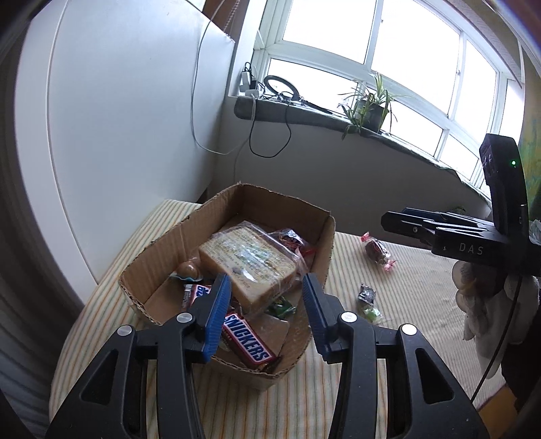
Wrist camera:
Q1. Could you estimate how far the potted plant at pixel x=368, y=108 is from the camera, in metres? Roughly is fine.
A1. Maybe 0.58 m.

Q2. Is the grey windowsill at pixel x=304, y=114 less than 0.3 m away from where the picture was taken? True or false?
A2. False

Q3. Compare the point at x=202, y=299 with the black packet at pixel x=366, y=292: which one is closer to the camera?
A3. The point at x=202, y=299.

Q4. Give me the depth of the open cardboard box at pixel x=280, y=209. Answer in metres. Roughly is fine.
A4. Looks like 0.34 m.

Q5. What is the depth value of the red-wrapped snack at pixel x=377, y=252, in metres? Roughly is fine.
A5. Close to 0.33 m.

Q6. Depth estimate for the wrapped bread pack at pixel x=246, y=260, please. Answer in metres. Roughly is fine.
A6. The depth is 0.24 m.

